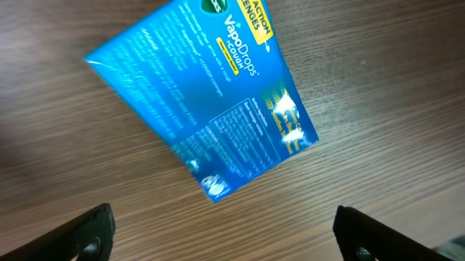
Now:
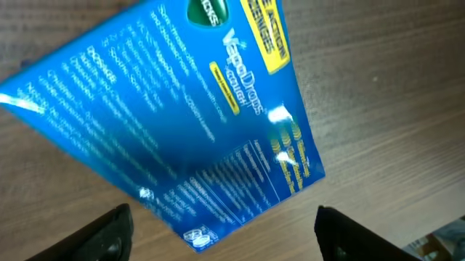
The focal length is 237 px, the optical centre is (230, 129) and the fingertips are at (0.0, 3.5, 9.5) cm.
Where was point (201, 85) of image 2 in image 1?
[212, 53]
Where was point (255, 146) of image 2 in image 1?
[253, 103]
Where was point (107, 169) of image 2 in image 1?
[150, 114]
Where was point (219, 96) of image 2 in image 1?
[223, 60]
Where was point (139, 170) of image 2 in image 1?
[171, 116]
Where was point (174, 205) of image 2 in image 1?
[194, 149]
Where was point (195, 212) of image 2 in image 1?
[210, 159]
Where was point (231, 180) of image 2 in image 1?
[237, 132]
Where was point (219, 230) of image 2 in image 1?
[231, 182]
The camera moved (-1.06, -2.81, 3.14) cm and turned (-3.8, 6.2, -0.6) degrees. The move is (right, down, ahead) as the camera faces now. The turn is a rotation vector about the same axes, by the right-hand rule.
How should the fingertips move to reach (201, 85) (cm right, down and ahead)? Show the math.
Match in image 1: (212, 53)
Lens distortion: small
With the camera's turn undone = (212, 53) rotated by (3.8, -6.2, 0.6) degrees = (186, 34)
Disparity in y = 34 - 85 = -51 px
Pixels from centre = 34 - 129 = -95 px
Depth = (focal length · move down - pixels from centre · move ahead) / disparity = (237 · (-2.81) - (-95) · 3.14) / (-51) = (-665.97 - (-298.3)) / (-51) = -367.67 / (-51) = 7.2 cm
Right of the camera = (x - centre x) · depth / focal length = (201 - 230) · 7.2 / 237 = -0.9 cm
Down from the camera = (y - centre y) · depth / focal length = (85 - 129) · 7.2 / 237 = -1.3 cm
Offset = (right, down, depth) - fingertips = (-0.9, -1.3, 7.2) - (0.0, 3.5, 9.5) = (-0.9, -4.8, -2.3) cm
Would closing now pinch that exact spot? no
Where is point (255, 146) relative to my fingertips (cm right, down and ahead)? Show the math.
Match in image 1: (253, 103)
Lens distortion: small
With the camera's turn undone = (253, 103) rotated by (3.8, -6.2, 0.6) degrees = (228, 87)
Disparity in y = 87 - 146 = -59 px
Pixels from centre = 87 - 129 = -42 px
Depth = (focal length · move down - pixels from centre · move ahead) / disparity = (237 · (-2.81) - (-42) · 3.14) / (-59) = (-665.97 - (-131.88)) / (-59) = -534.09 / (-59) = 9.1 cm
Right of the camera = (x - centre x) · depth / focal length = (255 - 230) · 9.1 / 237 = 1.0 cm
Down from the camera = (y - centre y) · depth / focal length = (146 - 129) · 9.1 / 237 = 0.7 cm
Offset = (right, down, depth) - fingertips = (1.0, 0.7, 9.1) - (0.0, 3.5, 9.5) = (1.0, -2.8, -0.4) cm
Would closing now pinch that exact spot? no
